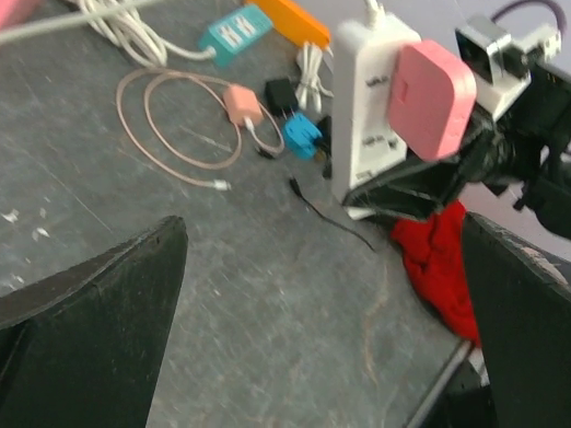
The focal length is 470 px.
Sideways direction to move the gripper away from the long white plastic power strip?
left
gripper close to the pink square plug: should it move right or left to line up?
right
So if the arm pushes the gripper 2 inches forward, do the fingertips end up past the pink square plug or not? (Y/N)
N
